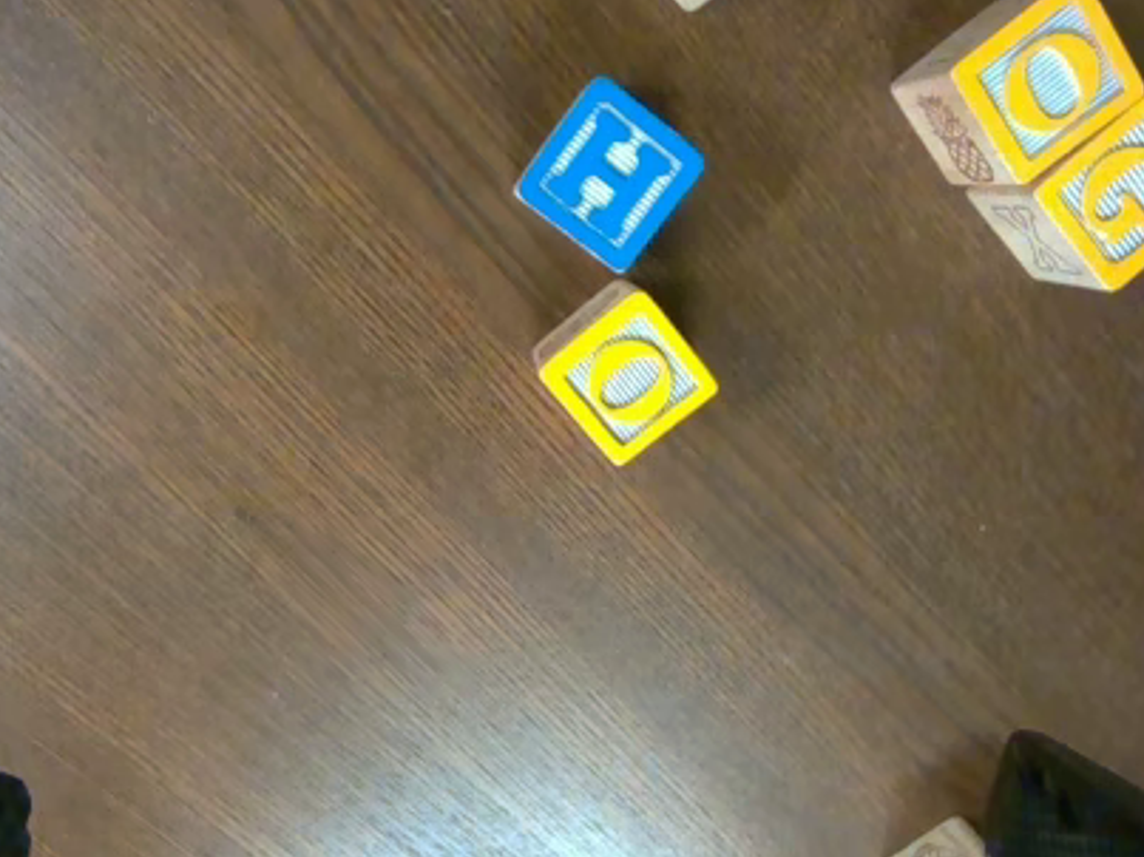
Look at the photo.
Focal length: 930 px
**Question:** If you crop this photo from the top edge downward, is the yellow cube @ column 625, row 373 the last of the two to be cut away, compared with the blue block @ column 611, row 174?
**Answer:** Yes.

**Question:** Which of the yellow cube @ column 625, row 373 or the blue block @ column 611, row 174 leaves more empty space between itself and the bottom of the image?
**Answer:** The blue block.

